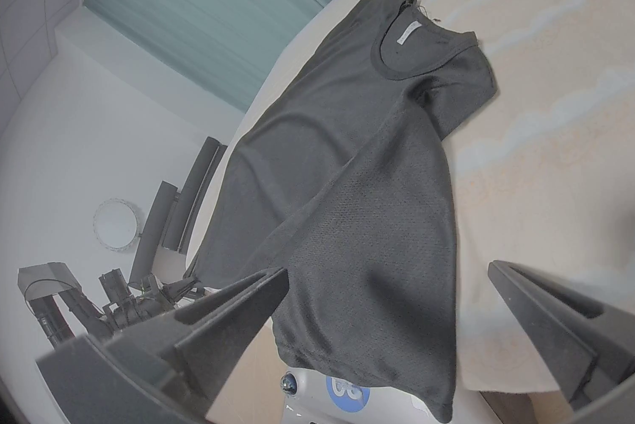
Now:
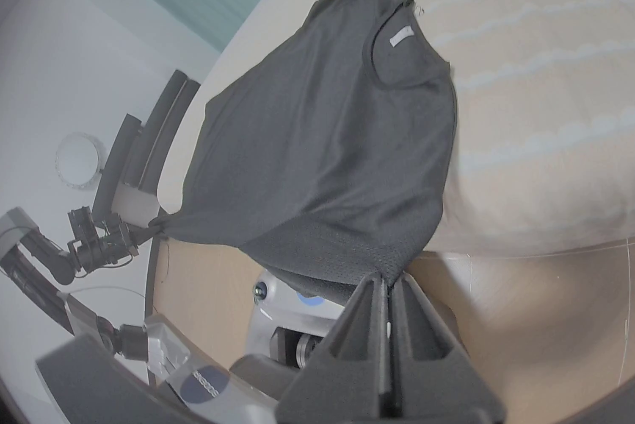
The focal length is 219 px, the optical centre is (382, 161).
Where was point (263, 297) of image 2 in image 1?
[293, 391]
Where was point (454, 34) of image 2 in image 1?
[499, 41]
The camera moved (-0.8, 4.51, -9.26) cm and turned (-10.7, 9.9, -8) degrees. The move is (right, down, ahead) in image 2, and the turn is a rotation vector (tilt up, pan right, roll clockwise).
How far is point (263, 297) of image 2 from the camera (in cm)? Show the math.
Same point in image 1: (293, 391)
Lens distortion: too large to triangulate
Estimated depth ≈ 38.7 cm
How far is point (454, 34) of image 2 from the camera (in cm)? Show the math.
Same point in image 1: (499, 41)
Lens distortion: too large to triangulate
Estimated depth ≈ 22.7 cm
